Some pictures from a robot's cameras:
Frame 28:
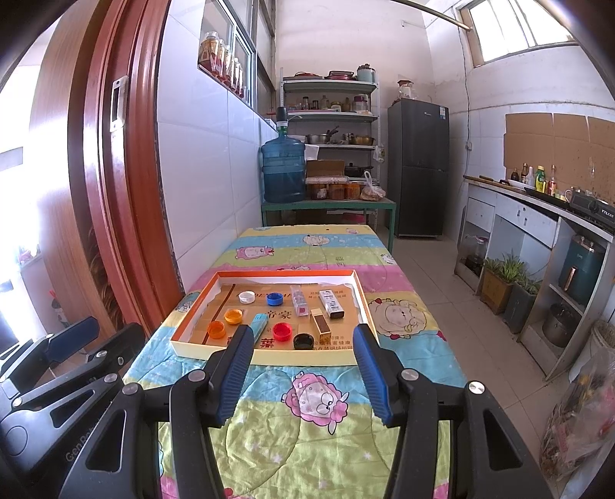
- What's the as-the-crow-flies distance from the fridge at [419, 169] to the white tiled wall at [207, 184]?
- 213 centimeters
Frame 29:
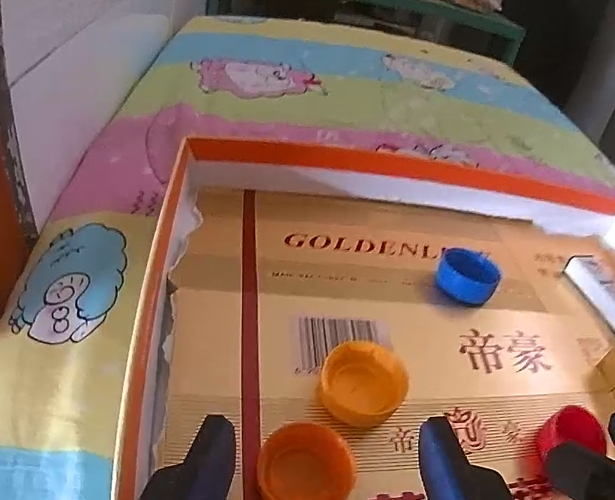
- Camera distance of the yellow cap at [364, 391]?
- 16 centimeters
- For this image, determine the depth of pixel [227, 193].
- 25 centimeters
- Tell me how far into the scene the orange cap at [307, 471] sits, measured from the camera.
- 13 centimeters
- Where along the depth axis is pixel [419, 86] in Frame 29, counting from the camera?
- 47 centimeters
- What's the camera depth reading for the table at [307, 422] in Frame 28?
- 22 centimeters
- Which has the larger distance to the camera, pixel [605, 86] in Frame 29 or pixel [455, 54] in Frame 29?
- pixel [605, 86] in Frame 29
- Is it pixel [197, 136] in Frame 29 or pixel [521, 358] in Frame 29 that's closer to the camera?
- pixel [521, 358] in Frame 29
